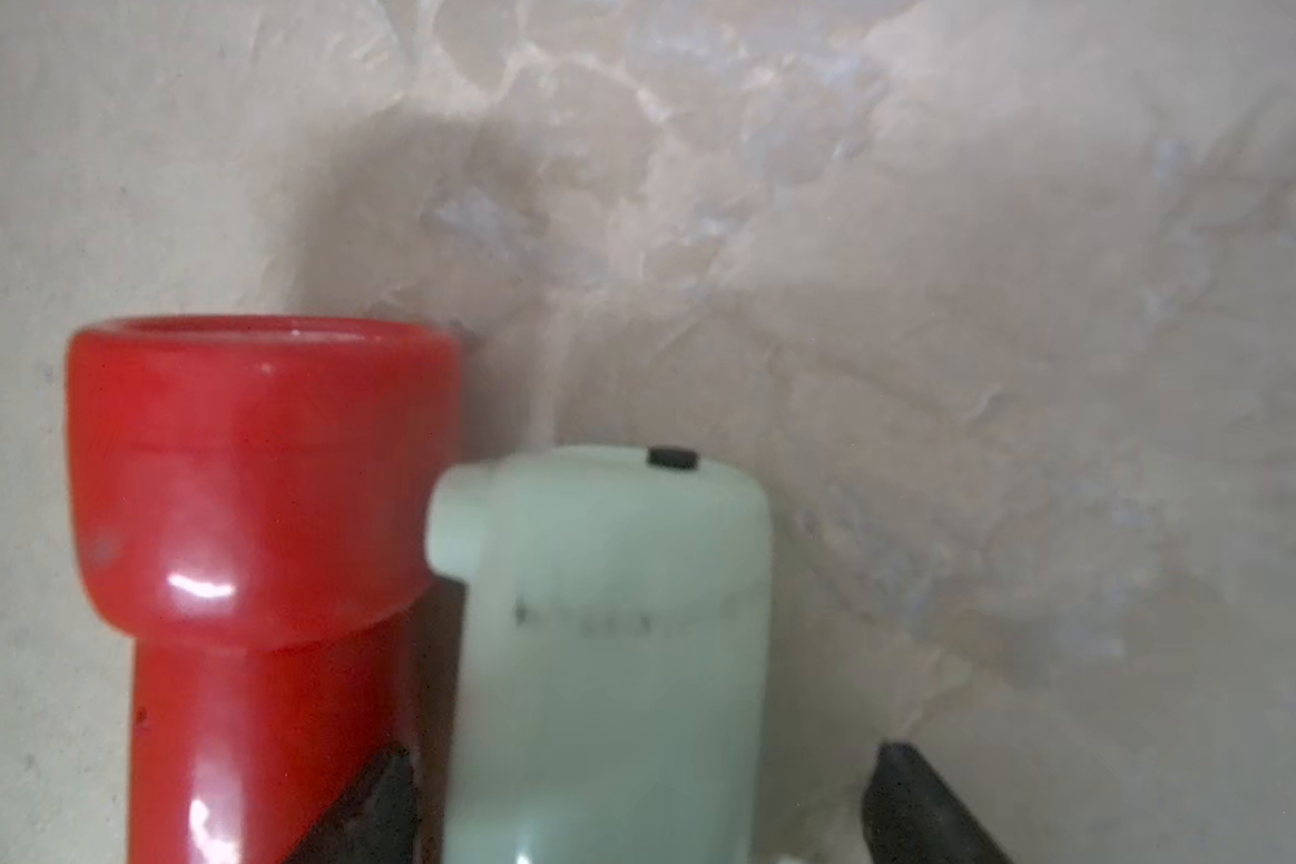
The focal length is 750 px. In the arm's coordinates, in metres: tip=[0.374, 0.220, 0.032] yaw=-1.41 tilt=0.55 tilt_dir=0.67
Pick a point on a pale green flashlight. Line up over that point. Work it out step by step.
Pale green flashlight: pixel (609, 640)
Where the gripper would land: (651, 803)
Error right in the picture ≈ 0.001 m
Error up in the picture ≈ 0.025 m
Picture right, in the arm's axes = (cos(yaw), sin(yaw)) = (cos(-1.41), sin(-1.41)) = (0.160, -0.987)
Picture up, in the arm's axes = (-sin(yaw), cos(yaw)) = (0.987, 0.160)
Move = error right × picture right + error up × picture up = 0.001 × (0.160, -0.987) + 0.025 × (0.987, 0.160) = (0.025, 0.003) m
Target = tip + move = (0.374, 0.220) + (0.025, 0.003) = (0.399, 0.223) m
Length of the move = √(0.025² + 0.003²) = 0.025 m
Lined up before the move (within 0.02 m)? 0.025 ≥ 0.02, so no
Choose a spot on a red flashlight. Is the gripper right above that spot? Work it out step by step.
Red flashlight: pixel (258, 498)
Where the gripper would land: (651, 803)
Error right in the picture ≈ -0.037 m
Error up in the picture ≈ 0.037 m
Picture right, in the arm's axes = (cos(yaw), sin(yaw)) = (cos(-1.41), sin(-1.41)) = (0.160, -0.987)
Picture up, in the arm's axes = (-sin(yaw), cos(yaw)) = (0.987, 0.160)
Move = error right × picture right + error up × picture up = -0.037 × (0.160, -0.987) + 0.037 × (0.987, 0.160) = (0.031, 0.042) m
Target = tip + move = (0.374, 0.220) + (0.031, 0.042) = (0.405, 0.262) m
Length of the move = √(0.031² + 0.042²) = 0.052 m
Lined up (within 0.02 m)? 0.052 ≥ 0.02, so no
